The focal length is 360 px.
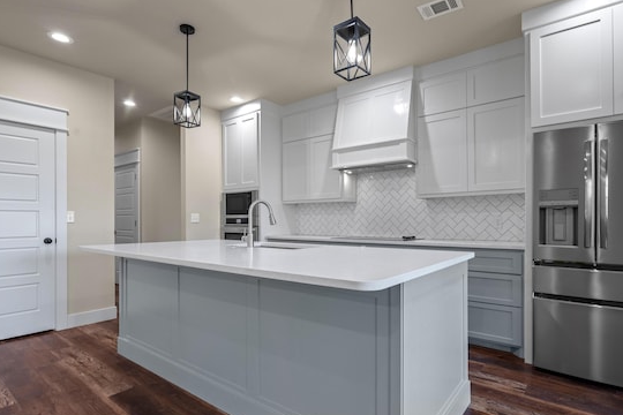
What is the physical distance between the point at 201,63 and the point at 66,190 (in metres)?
1.87

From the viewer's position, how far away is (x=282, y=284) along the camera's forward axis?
5.73 ft

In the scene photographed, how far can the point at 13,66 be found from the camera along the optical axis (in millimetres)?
3425

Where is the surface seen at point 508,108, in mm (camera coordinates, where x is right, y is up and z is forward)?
(1756, 877, 3188)

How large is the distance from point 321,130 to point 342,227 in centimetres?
126

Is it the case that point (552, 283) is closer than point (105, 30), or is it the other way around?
point (552, 283)

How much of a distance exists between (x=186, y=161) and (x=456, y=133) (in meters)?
3.31

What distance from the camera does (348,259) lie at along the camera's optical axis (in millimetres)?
1704

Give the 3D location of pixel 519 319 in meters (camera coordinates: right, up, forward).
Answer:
(1.65, -0.89, 2.78)

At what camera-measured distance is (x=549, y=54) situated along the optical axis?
2637 millimetres

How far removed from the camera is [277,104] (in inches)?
195

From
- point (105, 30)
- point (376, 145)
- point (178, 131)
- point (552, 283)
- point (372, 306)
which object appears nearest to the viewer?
point (372, 306)

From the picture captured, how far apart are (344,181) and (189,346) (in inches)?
104

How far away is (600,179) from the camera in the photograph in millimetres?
2335

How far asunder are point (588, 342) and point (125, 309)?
11.2 ft

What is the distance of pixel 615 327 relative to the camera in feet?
7.44

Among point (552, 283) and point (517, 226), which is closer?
point (552, 283)

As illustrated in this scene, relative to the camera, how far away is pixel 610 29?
7.86 ft

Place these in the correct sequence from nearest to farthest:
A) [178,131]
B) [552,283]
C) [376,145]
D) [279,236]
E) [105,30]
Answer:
1. [552,283]
2. [105,30]
3. [376,145]
4. [279,236]
5. [178,131]

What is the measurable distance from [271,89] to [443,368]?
11.9 feet

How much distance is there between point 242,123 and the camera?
16.2 feet

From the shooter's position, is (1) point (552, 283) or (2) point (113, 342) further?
(2) point (113, 342)

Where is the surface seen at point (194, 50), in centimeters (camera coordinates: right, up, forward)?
(-109, 146, 341)
